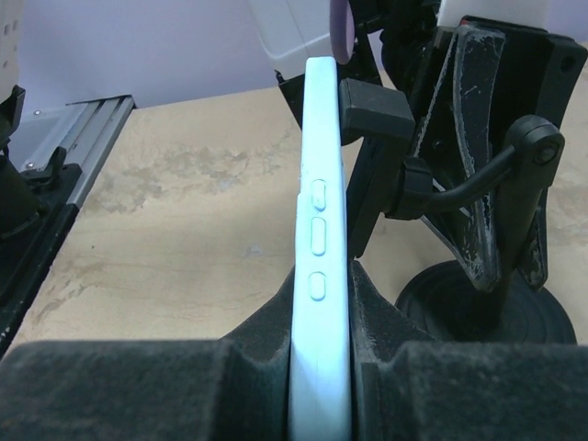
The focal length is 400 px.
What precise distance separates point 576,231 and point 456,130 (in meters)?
0.191

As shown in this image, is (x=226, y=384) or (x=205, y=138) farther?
(x=205, y=138)

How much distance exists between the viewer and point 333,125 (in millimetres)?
130

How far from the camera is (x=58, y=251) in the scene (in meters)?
0.391

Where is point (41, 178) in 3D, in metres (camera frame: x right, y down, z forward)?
(-0.269, -0.045, 0.454)

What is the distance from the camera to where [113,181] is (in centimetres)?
46.4

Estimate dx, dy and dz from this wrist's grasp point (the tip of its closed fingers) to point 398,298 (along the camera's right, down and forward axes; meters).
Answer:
(0.061, 0.037, 0.127)

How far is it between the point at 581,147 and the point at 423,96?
275mm

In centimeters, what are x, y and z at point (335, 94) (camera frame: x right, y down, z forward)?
(1.5, -4.5, 14.1)

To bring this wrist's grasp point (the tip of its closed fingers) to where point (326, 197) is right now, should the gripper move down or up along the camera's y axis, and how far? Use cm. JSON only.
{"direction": "up", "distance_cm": 2.4}

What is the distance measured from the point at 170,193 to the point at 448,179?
30.5 cm

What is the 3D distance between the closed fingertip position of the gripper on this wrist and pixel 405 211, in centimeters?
5.2

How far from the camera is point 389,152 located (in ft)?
0.460

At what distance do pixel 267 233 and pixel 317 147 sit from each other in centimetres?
23.9

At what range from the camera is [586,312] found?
0.805 feet

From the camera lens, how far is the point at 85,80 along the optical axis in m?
0.620

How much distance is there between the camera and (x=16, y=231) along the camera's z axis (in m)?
0.389

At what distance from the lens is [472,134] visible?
0.611 ft

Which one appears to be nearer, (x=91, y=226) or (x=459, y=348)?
(x=459, y=348)

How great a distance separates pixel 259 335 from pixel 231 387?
0.151 feet

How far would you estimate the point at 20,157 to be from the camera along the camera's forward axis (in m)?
0.532

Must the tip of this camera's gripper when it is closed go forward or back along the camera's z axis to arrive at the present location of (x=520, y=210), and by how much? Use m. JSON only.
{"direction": "forward", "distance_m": 0.023}

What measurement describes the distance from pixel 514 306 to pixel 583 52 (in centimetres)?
15.3

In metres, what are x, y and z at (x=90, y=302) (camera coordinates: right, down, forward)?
(-0.160, 0.065, 0.330)

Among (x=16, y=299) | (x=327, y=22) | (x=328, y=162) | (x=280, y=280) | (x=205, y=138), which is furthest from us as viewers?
(x=205, y=138)

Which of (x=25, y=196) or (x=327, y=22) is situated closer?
(x=327, y=22)

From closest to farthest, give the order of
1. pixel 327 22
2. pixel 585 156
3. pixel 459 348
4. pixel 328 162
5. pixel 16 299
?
1. pixel 459 348
2. pixel 328 162
3. pixel 327 22
4. pixel 16 299
5. pixel 585 156
